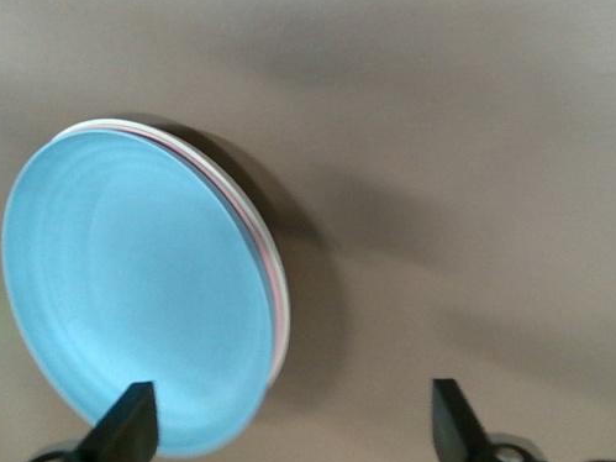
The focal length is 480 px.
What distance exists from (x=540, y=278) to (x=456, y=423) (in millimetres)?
124

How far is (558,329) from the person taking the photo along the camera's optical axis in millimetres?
225

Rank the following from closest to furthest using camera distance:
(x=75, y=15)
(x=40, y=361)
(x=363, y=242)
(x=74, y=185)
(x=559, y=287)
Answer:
(x=559, y=287) → (x=363, y=242) → (x=75, y=15) → (x=74, y=185) → (x=40, y=361)

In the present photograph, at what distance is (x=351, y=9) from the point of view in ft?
0.700

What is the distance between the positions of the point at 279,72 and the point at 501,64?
0.348 feet

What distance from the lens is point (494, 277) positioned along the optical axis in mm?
229

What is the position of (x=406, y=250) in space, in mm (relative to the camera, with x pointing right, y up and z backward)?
(51, -10, -244)

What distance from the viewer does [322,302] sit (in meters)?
0.278

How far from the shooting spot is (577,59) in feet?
0.599

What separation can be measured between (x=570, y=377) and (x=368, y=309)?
106 mm

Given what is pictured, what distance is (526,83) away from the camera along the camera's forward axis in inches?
7.61

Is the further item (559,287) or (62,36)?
(62,36)

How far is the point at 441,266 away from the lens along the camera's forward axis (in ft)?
0.783

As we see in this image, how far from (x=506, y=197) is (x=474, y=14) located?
3.17 inches

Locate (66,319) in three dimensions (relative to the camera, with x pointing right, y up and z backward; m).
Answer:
(-0.182, -0.066, -0.369)

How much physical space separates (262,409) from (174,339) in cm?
7.6

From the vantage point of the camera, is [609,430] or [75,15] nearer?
[609,430]

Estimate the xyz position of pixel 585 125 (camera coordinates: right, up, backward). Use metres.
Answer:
(0.114, 0.043, -0.189)

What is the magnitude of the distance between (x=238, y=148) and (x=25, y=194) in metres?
0.162

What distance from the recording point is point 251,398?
28.2 cm

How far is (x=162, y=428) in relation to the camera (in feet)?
1.070

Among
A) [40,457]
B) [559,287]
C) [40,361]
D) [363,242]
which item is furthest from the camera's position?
[40,361]

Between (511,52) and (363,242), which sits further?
(363,242)
